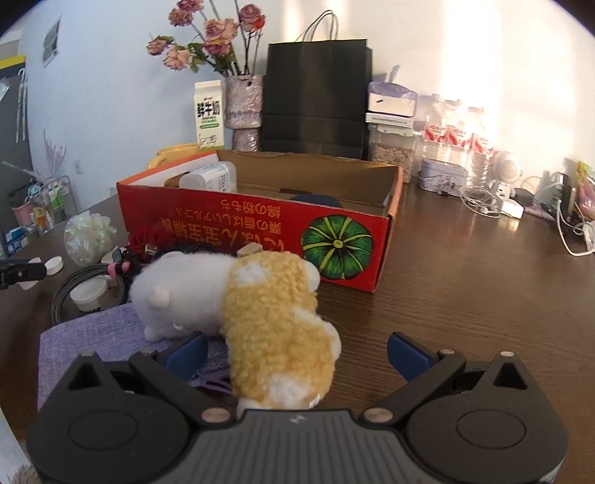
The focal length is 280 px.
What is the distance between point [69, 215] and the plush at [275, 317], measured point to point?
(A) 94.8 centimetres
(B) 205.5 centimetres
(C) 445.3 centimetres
(B)
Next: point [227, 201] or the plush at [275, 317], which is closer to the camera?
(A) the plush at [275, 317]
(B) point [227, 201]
(A)
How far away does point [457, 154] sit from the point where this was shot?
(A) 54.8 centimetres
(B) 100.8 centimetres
(A)
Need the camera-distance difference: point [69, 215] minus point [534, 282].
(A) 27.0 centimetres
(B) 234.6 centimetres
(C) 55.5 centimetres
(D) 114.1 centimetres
(D)
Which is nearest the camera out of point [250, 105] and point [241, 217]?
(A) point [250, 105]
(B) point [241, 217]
(B)
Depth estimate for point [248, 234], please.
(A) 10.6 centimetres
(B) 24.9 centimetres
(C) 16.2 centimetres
(B)
